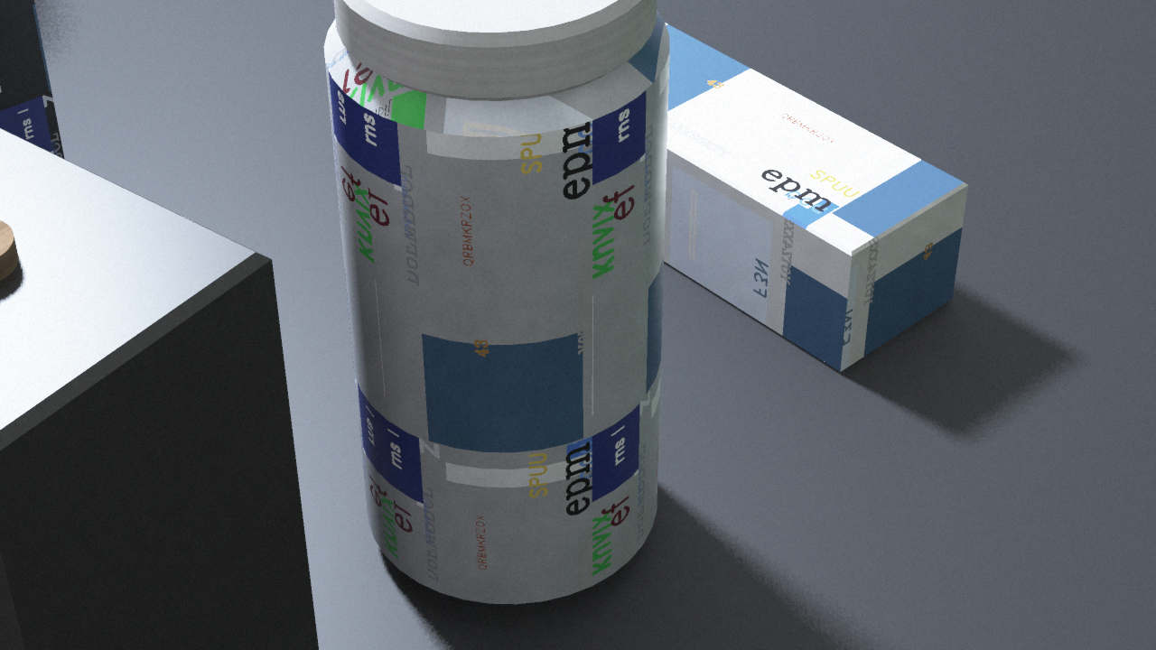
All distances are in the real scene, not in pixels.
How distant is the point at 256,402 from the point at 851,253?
7.19 inches

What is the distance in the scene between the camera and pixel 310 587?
1.433ft

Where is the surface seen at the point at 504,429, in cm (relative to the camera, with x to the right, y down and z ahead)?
(-1.6, 2.2, 43.8)

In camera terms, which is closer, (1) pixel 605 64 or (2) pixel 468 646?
(1) pixel 605 64

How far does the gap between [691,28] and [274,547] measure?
0.315 m

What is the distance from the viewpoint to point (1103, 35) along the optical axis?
678 millimetres

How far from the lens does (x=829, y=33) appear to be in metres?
0.680

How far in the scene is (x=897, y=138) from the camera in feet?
2.070

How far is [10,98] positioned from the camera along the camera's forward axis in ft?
1.530

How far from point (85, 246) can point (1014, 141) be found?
1.103 ft

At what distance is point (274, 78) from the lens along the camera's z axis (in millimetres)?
659

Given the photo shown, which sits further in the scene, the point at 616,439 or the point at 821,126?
the point at 821,126

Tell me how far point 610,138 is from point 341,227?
0.068 metres

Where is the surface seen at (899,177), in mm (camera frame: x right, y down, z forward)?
(85, -39, 545)

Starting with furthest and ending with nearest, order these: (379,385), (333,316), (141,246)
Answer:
(333,316) > (379,385) > (141,246)

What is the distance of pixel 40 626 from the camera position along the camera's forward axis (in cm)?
36.8

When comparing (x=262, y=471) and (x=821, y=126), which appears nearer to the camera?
(x=262, y=471)

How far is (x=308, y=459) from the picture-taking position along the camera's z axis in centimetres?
51.8

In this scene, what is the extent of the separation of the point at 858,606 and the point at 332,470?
0.135m

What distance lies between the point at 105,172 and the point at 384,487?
198mm

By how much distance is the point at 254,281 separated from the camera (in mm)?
381

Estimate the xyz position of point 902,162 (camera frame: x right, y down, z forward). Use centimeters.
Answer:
(8.7, -4.3, 55.0)

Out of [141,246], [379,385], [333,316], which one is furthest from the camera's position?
[333,316]
